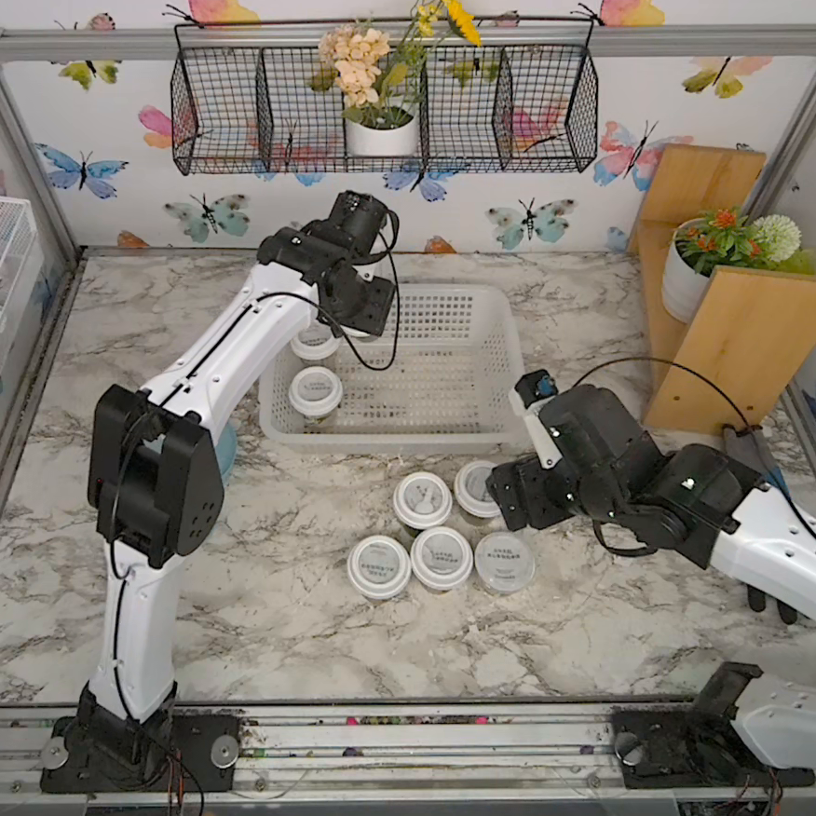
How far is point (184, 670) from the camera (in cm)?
81.7
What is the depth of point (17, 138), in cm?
105.6
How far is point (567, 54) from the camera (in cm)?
94.9
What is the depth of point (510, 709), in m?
0.784
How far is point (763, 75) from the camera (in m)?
1.013
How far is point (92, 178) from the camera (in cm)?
115.5
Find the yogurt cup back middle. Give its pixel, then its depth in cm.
(420, 499), 87.1 cm
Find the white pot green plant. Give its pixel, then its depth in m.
(698, 245), 0.943 m
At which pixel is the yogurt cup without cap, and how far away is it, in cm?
(504, 562), 83.8 cm
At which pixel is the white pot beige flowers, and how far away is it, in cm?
(376, 74), 83.8 cm
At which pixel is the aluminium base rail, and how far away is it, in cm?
(368, 755), 76.3 cm
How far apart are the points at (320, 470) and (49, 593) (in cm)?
36.7
